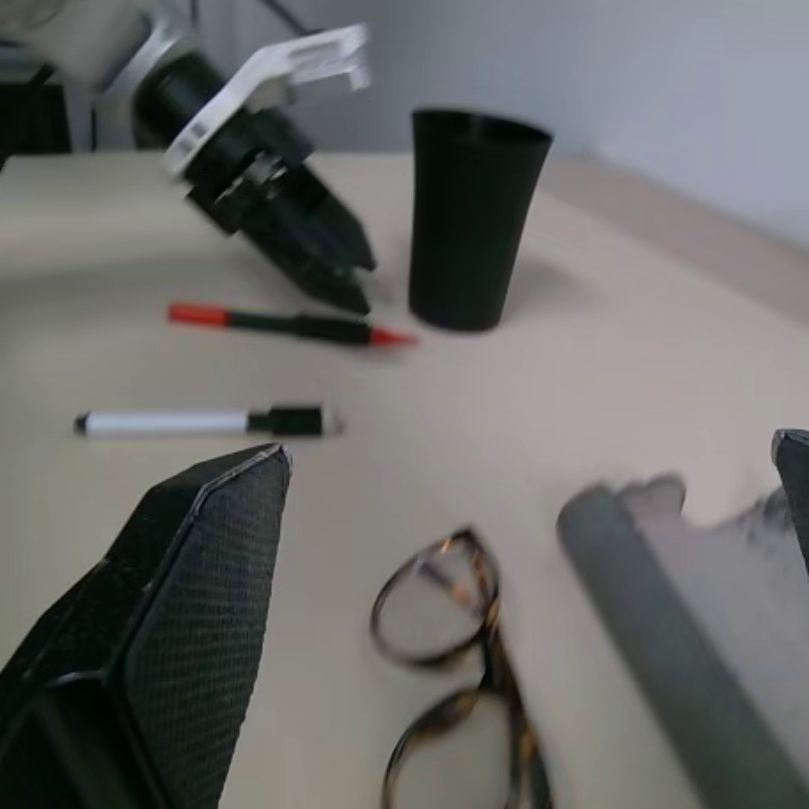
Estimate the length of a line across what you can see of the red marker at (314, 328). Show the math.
Actual span ≈ 13.9 cm
Endpoints: (169, 313), (415, 340)
Span in pixels = √((415 - 169)² + (340 - 313)²) = 247 px
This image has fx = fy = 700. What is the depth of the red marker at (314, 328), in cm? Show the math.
Depth = focal length · actual span / span in pixels = 700 · 13.9 / 247 = 39.4 cm
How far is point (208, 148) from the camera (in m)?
0.351
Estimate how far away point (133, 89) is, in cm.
34.8
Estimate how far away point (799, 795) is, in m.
0.187
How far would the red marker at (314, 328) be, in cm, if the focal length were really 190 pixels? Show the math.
Depth = focal length · actual span / span in pixels = 190 · 13.9 / 247 = 10.7 cm
